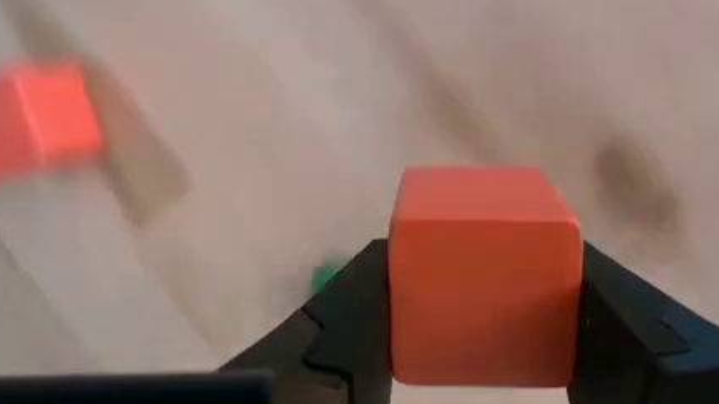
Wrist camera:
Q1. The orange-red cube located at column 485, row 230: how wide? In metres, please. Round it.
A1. Approximately 0.03 metres.

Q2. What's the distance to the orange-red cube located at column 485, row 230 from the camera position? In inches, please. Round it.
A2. It's about 3 inches away.

